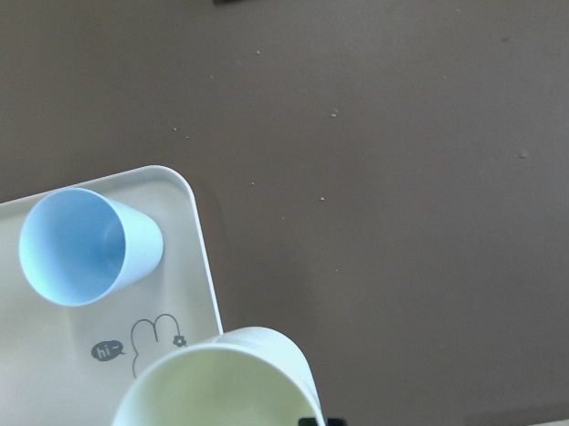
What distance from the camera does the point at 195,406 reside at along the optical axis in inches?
8.55

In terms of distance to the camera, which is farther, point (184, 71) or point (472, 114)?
point (184, 71)

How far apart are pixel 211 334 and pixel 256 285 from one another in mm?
54

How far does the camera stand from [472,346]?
0.318m

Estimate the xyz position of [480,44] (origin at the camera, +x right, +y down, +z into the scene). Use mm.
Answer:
(155, -134, 333)

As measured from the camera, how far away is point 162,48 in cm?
36.5

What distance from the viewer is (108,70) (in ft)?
1.215

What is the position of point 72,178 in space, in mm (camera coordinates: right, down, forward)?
(-184, -30, 368)

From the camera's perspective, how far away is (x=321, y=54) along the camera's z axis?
13.69 inches

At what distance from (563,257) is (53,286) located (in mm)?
367

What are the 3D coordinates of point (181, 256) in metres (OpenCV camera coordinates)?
(-0.085, 0.036, 0.349)

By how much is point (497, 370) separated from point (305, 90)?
10.36 inches

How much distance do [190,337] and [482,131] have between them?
0.284 m

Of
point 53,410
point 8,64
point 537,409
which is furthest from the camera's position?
point 8,64

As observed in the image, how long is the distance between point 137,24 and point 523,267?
37.6cm

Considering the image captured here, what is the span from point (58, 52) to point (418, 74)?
0.313 m

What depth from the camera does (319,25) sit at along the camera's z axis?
0.350m

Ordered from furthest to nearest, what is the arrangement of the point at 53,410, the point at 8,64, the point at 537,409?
1. the point at 8,64
2. the point at 53,410
3. the point at 537,409

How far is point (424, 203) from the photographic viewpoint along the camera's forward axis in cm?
33.0

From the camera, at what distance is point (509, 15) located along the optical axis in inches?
13.04

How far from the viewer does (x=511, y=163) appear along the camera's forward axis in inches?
12.75

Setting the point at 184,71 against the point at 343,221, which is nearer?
the point at 343,221

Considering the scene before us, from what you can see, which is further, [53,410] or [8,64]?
[8,64]
